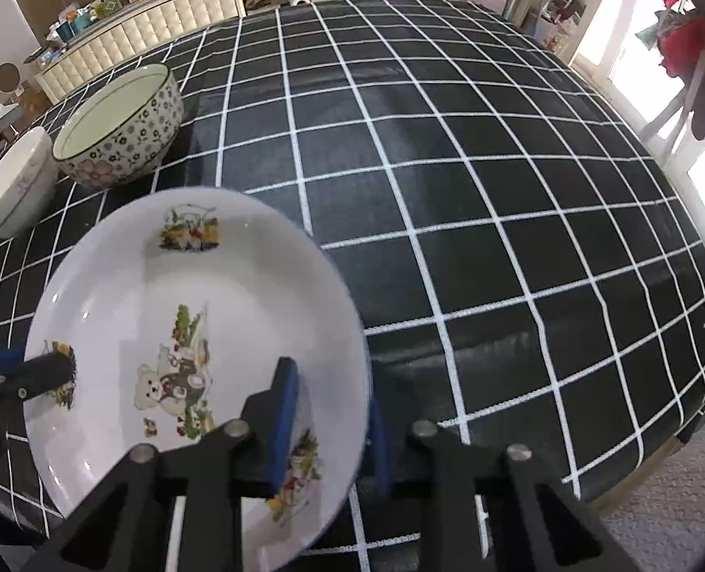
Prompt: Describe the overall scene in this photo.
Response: A table is covered with a black cloth patterned with a white grid. A white dish with a teddy bear design sits near dark gripper fingers, and two bowls stand beyond it on the left. Bright light comes in at the upper right, and a cream tufted surface and assorted items are in the background.

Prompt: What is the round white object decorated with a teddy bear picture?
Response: A plate

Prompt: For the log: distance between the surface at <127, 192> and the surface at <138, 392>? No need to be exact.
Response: Approximately 0.15 m.

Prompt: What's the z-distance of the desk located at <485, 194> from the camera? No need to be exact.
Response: Close to 0.18 m.

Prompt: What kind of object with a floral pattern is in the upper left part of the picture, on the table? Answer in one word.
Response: Bowl

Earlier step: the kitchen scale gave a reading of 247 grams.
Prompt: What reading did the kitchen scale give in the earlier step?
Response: The kitchen scale read 247 grams.

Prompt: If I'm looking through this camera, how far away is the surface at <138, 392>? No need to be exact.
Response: 0.13 m.

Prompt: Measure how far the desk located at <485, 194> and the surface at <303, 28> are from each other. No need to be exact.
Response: Around 0.30 m.

